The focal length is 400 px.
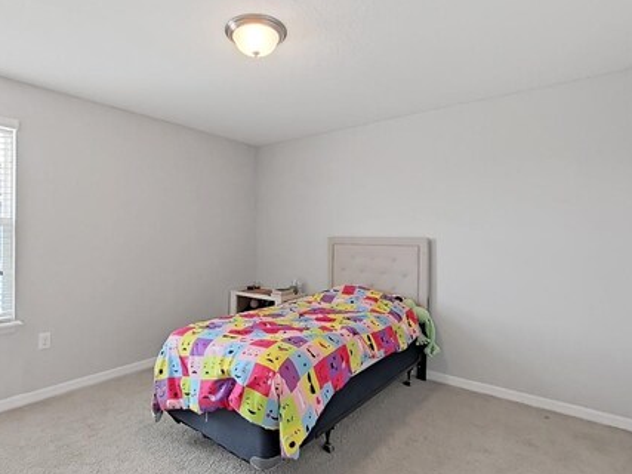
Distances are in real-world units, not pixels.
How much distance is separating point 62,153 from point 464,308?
3.51 metres

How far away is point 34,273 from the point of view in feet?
9.33

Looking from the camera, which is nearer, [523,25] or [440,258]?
[523,25]

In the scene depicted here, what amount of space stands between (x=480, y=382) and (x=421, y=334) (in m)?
0.60

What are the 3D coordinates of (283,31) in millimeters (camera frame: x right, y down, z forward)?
(-183, -1097, 2120)

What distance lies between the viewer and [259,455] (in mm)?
1978

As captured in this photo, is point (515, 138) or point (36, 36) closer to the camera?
point (36, 36)

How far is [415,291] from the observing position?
366 cm

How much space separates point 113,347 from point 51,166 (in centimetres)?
161

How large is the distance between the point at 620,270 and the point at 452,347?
1313mm

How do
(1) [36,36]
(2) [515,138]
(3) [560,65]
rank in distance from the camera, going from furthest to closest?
(2) [515,138], (3) [560,65], (1) [36,36]

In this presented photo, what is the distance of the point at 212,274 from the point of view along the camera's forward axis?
14.2ft

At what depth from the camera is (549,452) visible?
2494 mm

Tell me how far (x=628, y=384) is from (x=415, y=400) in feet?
4.48

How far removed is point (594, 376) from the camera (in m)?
2.97

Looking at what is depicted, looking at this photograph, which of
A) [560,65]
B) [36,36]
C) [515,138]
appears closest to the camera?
[36,36]

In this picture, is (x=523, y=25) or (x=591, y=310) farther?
(x=591, y=310)

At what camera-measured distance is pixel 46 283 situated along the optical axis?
9.57 ft

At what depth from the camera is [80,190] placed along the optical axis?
3106 millimetres

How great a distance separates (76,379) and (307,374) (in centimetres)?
221

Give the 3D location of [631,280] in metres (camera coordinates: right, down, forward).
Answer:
(2.07, 0.29, 2.87)

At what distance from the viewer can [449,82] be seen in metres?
2.99

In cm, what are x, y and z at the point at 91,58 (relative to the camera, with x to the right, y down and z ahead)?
(-143, -113, 240)
